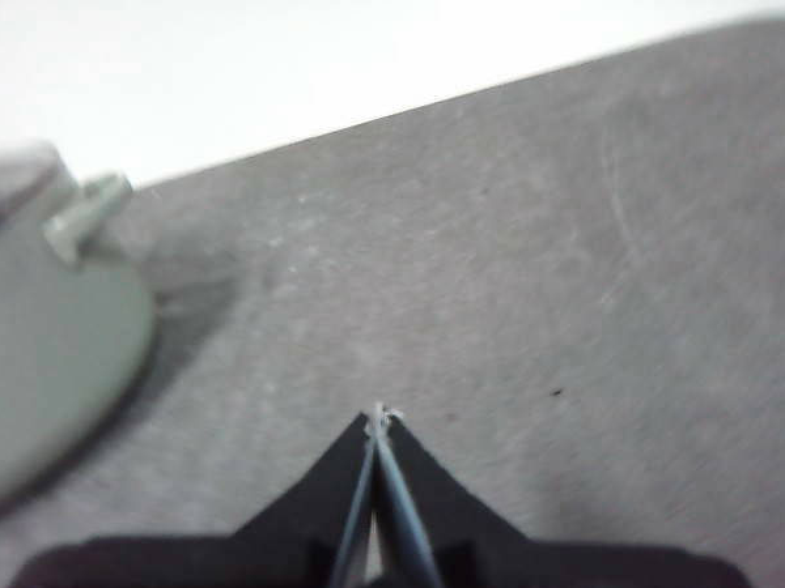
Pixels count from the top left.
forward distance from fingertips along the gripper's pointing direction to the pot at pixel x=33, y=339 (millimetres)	169
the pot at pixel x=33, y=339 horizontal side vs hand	left
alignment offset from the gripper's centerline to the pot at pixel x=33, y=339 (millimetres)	left: 182, down: 53
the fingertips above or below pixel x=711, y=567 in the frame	above
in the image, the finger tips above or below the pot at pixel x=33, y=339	below
